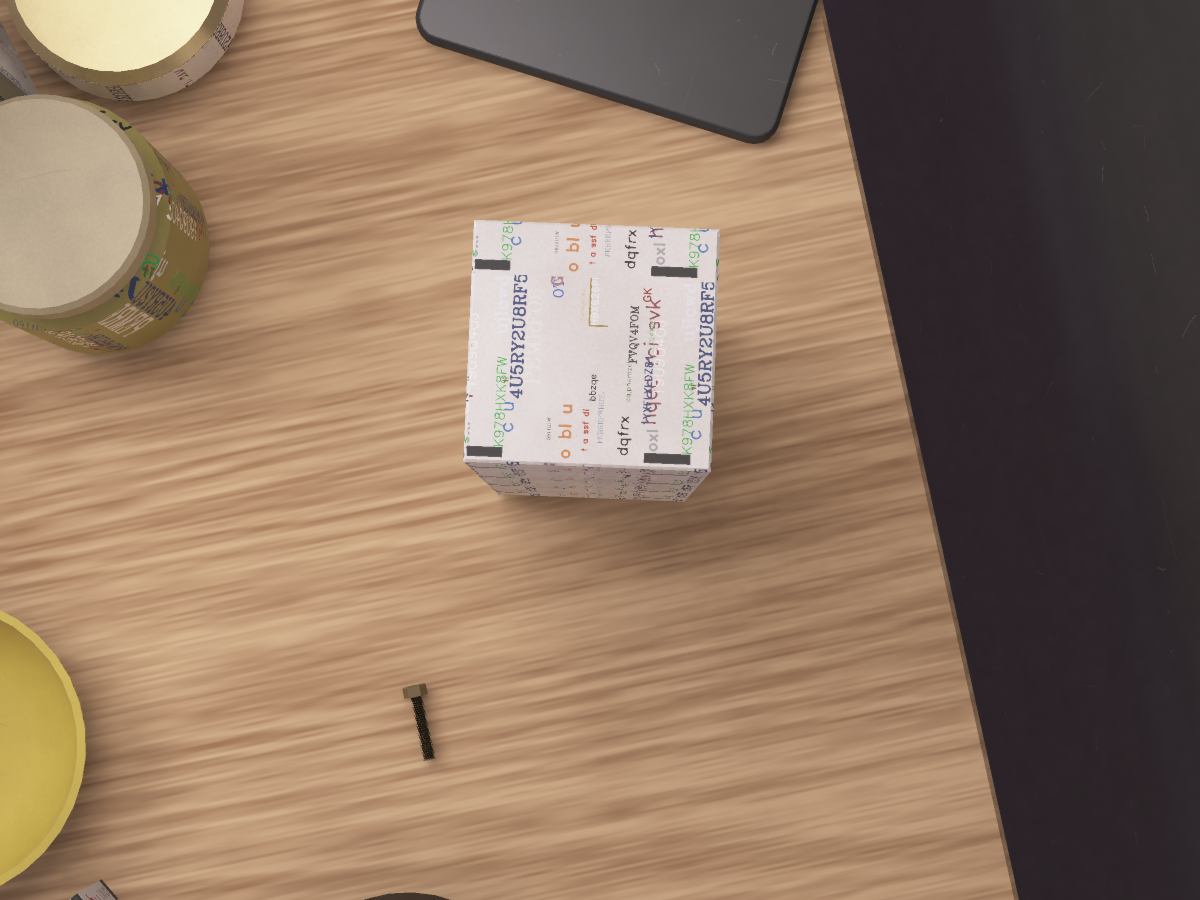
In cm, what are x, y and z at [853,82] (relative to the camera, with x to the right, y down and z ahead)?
(15.1, -21.9, 129.0)

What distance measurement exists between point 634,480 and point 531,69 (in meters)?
0.213

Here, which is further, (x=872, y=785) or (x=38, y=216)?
(x=872, y=785)

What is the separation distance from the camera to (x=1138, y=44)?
707mm

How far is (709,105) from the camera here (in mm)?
814

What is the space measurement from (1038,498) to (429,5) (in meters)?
0.383

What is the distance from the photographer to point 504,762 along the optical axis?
80.6cm

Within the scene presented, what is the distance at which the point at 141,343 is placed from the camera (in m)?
0.805

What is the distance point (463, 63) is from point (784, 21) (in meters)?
0.123

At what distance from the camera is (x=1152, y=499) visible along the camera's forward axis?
808 mm

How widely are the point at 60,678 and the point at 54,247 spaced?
161mm

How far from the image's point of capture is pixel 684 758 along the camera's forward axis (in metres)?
0.806

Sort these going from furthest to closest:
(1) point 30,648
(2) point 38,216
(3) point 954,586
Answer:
(3) point 954,586 → (1) point 30,648 → (2) point 38,216

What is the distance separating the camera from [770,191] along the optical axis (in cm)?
82.0

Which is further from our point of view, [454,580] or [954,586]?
[954,586]

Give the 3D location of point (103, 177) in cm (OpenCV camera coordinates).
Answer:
(-16.6, -9.1, 72.0)

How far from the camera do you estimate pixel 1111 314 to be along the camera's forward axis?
81.1 centimetres

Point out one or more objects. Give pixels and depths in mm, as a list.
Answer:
- box (591, 359): 609 mm
